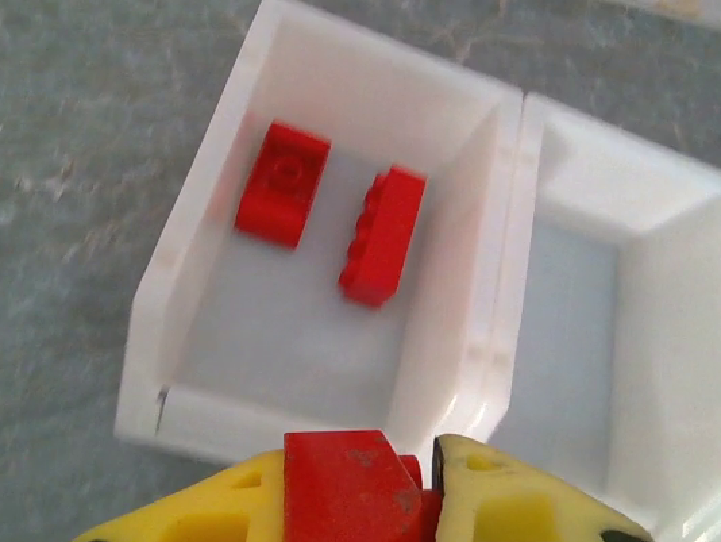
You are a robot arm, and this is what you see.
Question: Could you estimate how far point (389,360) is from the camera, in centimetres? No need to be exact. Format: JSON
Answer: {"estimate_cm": 26}

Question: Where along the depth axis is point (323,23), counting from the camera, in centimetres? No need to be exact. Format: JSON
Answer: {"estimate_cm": 22}

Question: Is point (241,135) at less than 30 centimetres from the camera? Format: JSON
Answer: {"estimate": true}

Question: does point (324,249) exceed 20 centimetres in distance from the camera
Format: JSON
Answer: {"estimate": true}

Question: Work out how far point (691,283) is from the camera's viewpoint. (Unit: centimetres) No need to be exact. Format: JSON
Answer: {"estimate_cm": 26}

